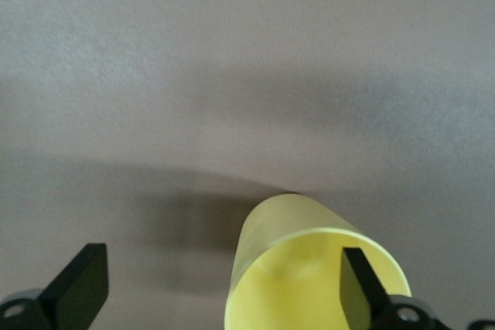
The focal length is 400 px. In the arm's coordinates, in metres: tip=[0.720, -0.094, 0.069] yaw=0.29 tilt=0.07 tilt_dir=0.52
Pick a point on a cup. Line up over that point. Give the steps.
Cup: at (298, 279)
Where the gripper would land: (224, 268)
Gap right in the image ≈ 0.043 m
Gap up in the image ≈ -0.041 m
Image right, in the arm's axes = (cos(yaw), sin(yaw)) = (cos(0.29), sin(0.29)) = (0.958, 0.286)
Image up, in the arm's axes = (-sin(yaw), cos(yaw)) = (-0.286, 0.958)
Move = gap right × image right + gap up × image up = 0.043 × (0.958, 0.286) + (-0.041) × (-0.286, 0.958) = (0.053, -0.027) m
Goal = tip + move = (0.720, -0.094) + (0.053, -0.027) = (0.773, -0.121) m
Distance to move = √(0.053² + (-0.027)²) = 0.059 m
Already lined up (within 0.02 m)? 0.059 ≥ 0.02, so no
